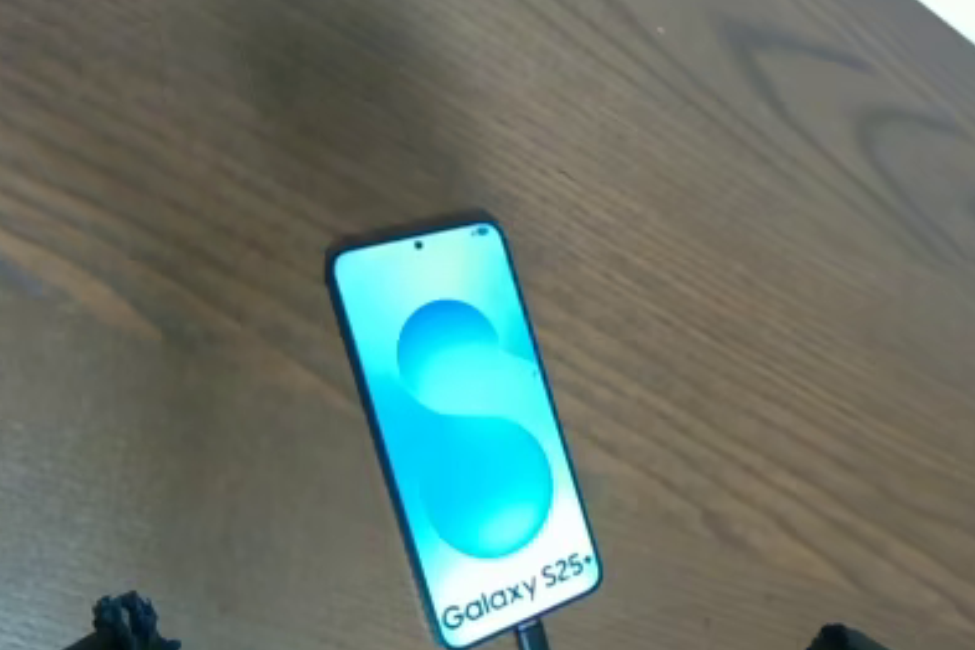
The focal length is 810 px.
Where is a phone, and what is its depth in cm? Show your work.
Position in the image: (425, 291)
Edges: (406, 227), (523, 622)
Apparent span = √((523 - 406)² + (622 - 227)²) = 412 px
Real span ≈ 16.0 cm
Depth = focal length · real span / apparent span = 810 · 16.0 / 412 = 31.5 cm
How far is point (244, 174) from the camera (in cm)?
29.4
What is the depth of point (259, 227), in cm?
29.4
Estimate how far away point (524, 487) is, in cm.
31.8
